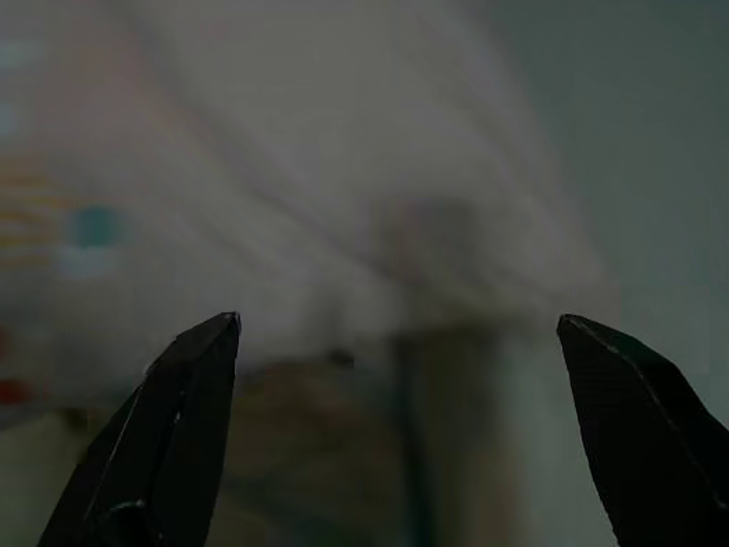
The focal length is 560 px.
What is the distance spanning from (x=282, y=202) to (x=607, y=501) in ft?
0.695

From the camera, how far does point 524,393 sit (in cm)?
34.0

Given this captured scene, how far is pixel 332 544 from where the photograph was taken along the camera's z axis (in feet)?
2.156

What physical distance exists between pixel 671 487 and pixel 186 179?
0.251 m

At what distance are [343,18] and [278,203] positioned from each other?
100mm

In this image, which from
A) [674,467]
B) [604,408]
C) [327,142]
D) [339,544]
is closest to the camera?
[674,467]

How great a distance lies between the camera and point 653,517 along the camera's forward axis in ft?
0.270

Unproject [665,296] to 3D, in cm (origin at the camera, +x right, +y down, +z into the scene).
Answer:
(19.0, 1.4, 35.7)

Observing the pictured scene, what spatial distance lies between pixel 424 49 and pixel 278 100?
7.8 centimetres

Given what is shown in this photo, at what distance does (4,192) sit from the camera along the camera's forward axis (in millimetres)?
277

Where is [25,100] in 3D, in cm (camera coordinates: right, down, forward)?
(-17.2, -8.8, 27.9)

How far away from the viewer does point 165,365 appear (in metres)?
0.087

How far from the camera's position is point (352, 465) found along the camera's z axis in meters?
0.540

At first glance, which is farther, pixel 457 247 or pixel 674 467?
pixel 457 247

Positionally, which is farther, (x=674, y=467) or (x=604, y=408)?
(x=604, y=408)

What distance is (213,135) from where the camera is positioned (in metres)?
0.277

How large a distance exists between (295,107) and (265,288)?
93 mm

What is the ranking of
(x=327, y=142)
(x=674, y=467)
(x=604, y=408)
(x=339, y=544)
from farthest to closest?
1. (x=339, y=544)
2. (x=327, y=142)
3. (x=604, y=408)
4. (x=674, y=467)

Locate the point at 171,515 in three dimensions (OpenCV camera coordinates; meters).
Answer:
(-0.026, 0.033, 0.076)

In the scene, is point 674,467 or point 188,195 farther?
point 188,195

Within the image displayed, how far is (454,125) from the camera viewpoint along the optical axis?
11.04 inches

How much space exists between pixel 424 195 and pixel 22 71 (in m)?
0.214

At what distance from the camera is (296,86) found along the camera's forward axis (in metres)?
0.278
